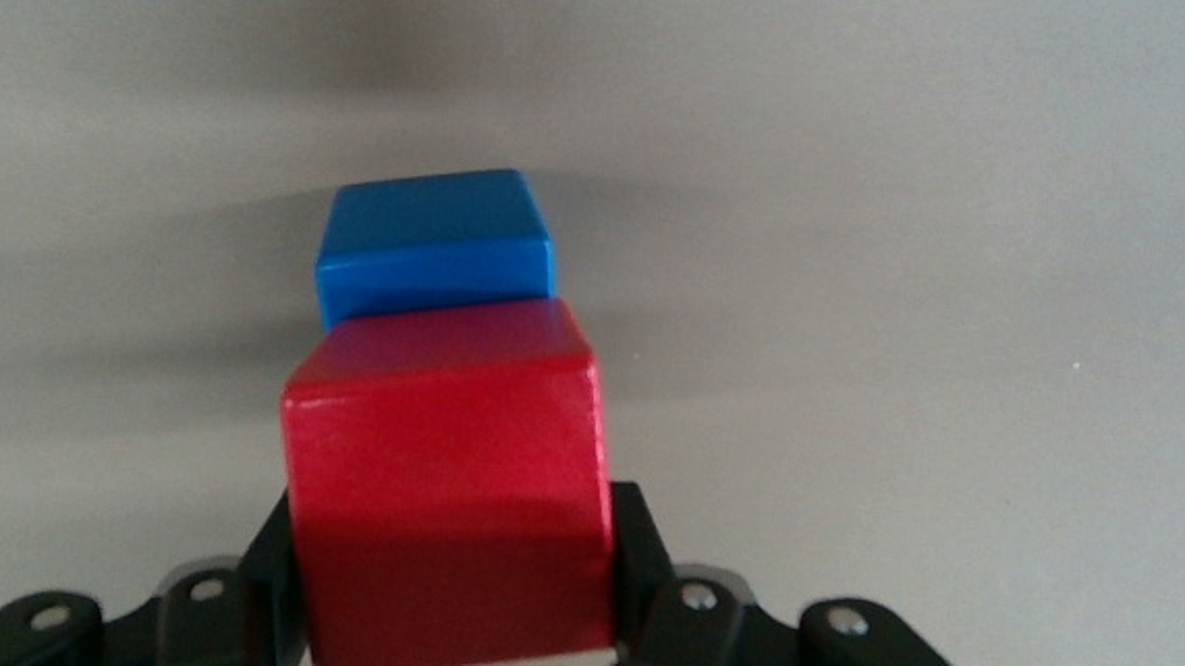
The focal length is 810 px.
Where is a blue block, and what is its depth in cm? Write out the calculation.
Location: (432, 247)
Opposite edges: (318, 260), (546, 227)
Size in pixels = √((546 − 318)² + (260 − 227)²) = 230 px
Real size ≈ 4.8 cm
Distance = focal length × real size / size in pixels = 810 × 4.8 / 230 = 16.9 cm
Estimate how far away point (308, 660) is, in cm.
26.0
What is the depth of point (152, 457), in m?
0.23
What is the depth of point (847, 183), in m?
0.23
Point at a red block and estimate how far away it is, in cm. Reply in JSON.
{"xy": [449, 505], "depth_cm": 12.7}
